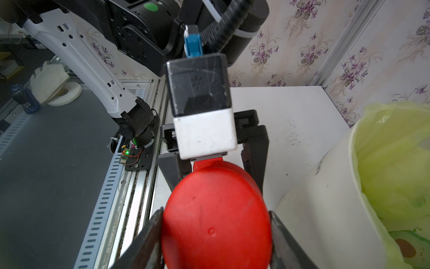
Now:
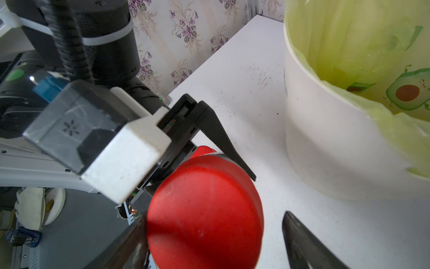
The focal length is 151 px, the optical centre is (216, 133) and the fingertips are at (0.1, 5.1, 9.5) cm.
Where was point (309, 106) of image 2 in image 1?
[334, 199]
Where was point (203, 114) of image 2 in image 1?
[258, 137]
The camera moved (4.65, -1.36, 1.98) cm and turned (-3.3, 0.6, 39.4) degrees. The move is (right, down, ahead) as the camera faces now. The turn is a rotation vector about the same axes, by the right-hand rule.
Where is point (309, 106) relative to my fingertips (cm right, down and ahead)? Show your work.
Same point in image 1: (334, 199)
Lens distortion: small, but non-square pixels can throw off triangulation
Depth ≈ 14.6 cm
Right of the camera ≈ 9.0 cm
Down from the camera ≈ -2.4 cm
Offset = (right, down, depth) − fingertips = (9.0, -2.4, 14.6) − (0.1, 5.1, 9.5) = (8.9, -7.5, 5.1) cm
Is that point where the fingertips would close? no
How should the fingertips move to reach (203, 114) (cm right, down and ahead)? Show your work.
Same point in image 1: (258, 137)
Lens distortion: small
Corrected for the turn = (258, 137) rotated by (3.3, -0.6, -39.4) degrees = (247, 102)
Parallax in x = 247 − 203 = 44 px
Pixels from centre = 247 − 216 = 31 px
Depth = (focal length × move right − pixels from centre × move ahead) ÷ parallax = (151 × 4.65 − 31 × 1.98) ÷ 44 = (702.15 − 61.38) ÷ 44 = 640.77 ÷ 44 = 14.6 cm
Right of the camera = (x − centre x) × depth ÷ focal length = (203 − 216) × 14.6 ÷ 151 = -1.3 cm
Down from the camera = (y − centre y) × depth ÷ focal length = (114 − 133) × 14.6 ÷ 151 = -1.8 cm
Offset = (right, down, depth) − fingertips = (-1.3, -1.8, 14.6) − (0.1, 5.1, 9.5) = (-1.4, -6.9, 5.1) cm
Is that point where the fingertips would close? no
